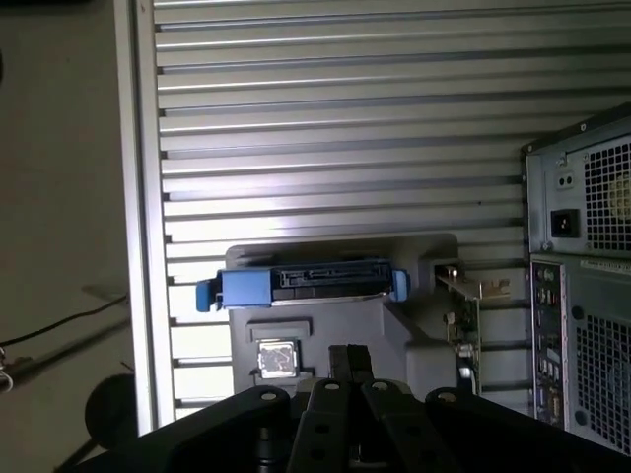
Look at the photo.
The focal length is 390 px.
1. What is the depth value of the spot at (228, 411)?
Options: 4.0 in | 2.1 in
4.0 in
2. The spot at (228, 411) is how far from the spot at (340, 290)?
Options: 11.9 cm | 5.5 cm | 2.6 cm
11.9 cm
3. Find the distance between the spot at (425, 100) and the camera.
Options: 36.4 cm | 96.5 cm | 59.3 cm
36.4 cm
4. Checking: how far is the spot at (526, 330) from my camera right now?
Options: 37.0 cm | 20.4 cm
37.0 cm
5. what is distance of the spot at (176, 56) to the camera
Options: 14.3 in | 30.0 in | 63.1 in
14.3 in
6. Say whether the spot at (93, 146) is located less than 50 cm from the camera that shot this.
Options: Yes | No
No
